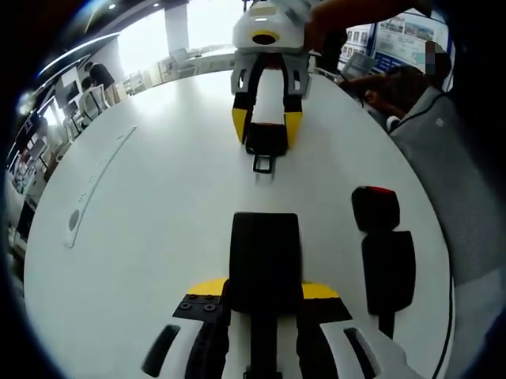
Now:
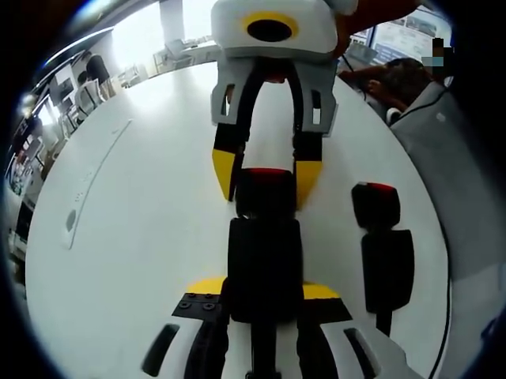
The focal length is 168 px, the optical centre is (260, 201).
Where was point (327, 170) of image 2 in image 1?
[327, 176]
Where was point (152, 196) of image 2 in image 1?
[156, 199]
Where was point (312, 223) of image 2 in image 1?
[313, 227]
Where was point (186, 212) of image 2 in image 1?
[190, 214]
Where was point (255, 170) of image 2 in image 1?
moved
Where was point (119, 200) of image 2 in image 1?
[124, 202]
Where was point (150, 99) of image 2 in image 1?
[155, 106]
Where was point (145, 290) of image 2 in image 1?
[147, 290]
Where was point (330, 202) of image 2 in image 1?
[331, 206]
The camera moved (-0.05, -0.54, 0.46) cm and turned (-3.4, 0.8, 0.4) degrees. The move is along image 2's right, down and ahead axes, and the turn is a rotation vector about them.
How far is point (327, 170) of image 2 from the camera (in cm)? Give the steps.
Same point in image 1: (327, 176)
Lens distortion: too large to triangulate
Depth by eye ≈ 17.5 cm
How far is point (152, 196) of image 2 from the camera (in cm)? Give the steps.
Same point in image 1: (156, 199)
Lens distortion: too large to triangulate
Depth by eye ≈ 15.6 cm
